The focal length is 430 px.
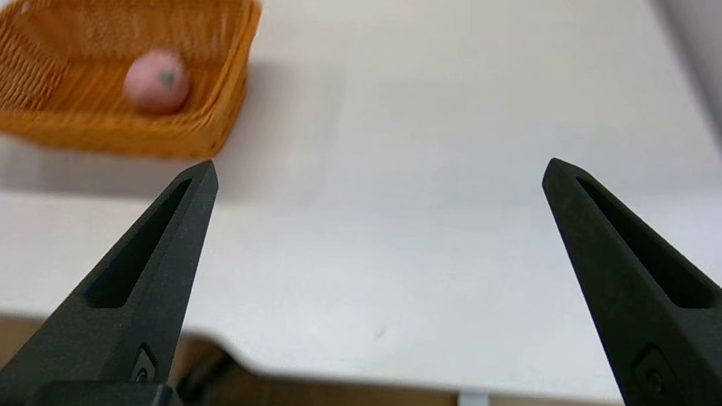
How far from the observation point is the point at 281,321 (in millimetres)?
323

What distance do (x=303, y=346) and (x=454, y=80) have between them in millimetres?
307

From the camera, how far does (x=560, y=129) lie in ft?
1.348

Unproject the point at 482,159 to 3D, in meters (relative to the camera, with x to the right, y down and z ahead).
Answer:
(0.110, -0.040, 0.397)

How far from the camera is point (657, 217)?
1.170ft

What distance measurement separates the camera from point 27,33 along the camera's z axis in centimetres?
44.3

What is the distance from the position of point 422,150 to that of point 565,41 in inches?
8.85

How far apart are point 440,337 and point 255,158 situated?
0.232m

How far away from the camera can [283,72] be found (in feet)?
1.561

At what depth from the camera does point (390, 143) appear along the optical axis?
0.411 metres

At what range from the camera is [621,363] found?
0.092 metres

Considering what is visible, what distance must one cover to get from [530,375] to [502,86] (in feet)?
0.920

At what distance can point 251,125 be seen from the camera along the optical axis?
17.07 inches

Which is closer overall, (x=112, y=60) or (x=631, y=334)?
(x=631, y=334)

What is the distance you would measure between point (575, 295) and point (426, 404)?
13.6cm

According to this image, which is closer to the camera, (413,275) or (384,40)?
(413,275)

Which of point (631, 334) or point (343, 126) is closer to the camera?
point (631, 334)

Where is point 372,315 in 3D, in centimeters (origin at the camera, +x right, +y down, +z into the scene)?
(0.9, 8.3, 32.3)

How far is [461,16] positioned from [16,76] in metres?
0.500

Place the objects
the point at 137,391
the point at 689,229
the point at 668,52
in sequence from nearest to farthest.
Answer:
the point at 137,391, the point at 689,229, the point at 668,52

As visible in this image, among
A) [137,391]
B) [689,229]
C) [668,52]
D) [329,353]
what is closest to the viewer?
[137,391]

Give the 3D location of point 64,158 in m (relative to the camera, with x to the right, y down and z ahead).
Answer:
(-0.305, -0.046, 0.422)

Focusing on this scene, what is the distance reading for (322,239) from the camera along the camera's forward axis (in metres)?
0.359
